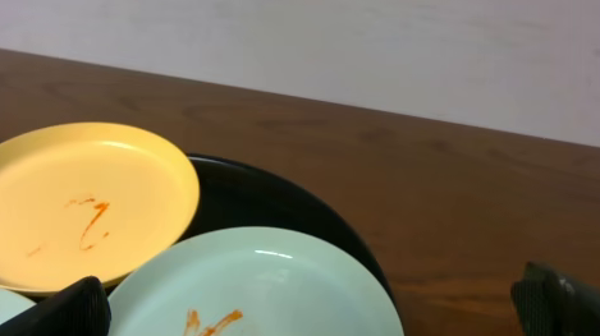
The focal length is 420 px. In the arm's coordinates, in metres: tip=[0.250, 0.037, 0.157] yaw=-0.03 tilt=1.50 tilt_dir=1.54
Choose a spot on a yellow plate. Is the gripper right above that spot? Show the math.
Yellow plate: at (68, 205)
Going straight down, the gripper lands: below the picture
Gap right in the picture ≈ -0.175 m
Gap up in the picture ≈ 0.203 m
Picture right, in the arm's axes = (cos(yaw), sin(yaw)) = (cos(-0.03), sin(-0.03)) = (1.000, -0.030)
Picture up, in the arm's axes = (-sin(yaw), cos(yaw)) = (0.030, 1.000)
Move = gap right × picture right + gap up × picture up = -0.175 × (1.000, -0.030) + 0.203 × (0.030, 1.000) = (-0.169, 0.208) m
Target = tip + move = (0.250, 0.037) + (-0.169, 0.208) = (0.081, 0.245) m
Length of the move = √((-0.169)² + 0.208²) = 0.268 m
Lined up (within 0.02 m)? 0.268 ≥ 0.02, so no
